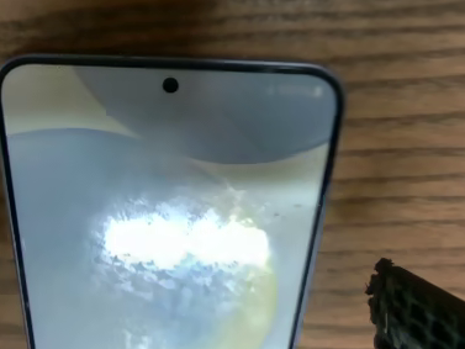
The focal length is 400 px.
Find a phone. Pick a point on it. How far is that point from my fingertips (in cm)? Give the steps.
Where the fingertips would meet: pixel (182, 283), depth ≈ 9.5 cm
Phone: pixel (165, 202), depth ≈ 9.6 cm
Ahead = object depth - fingertip depth = 9.6 - 9.5 = 0.1 cm
Right of the fingertips ≈ -0.4 cm
Down from the fingertips ≈ -1.9 cm
Distance = √(ahead² + right² + down²) = √(0.1² + (-0.4)² + (-1.9)²) = 1.9 cm
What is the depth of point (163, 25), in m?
0.088
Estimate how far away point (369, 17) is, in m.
0.089
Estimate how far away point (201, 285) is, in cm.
10.5
